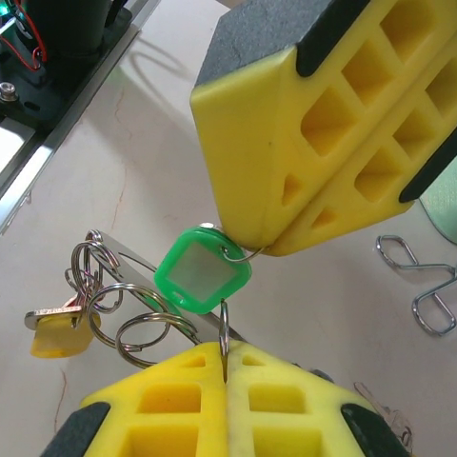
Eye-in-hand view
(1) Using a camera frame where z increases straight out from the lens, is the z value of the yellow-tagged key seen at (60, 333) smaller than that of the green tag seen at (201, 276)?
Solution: No.
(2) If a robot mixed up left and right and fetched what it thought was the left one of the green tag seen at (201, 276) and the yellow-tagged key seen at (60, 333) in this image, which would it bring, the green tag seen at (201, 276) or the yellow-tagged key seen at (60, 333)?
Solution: The green tag.
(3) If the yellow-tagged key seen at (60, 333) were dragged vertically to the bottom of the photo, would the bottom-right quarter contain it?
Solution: No.
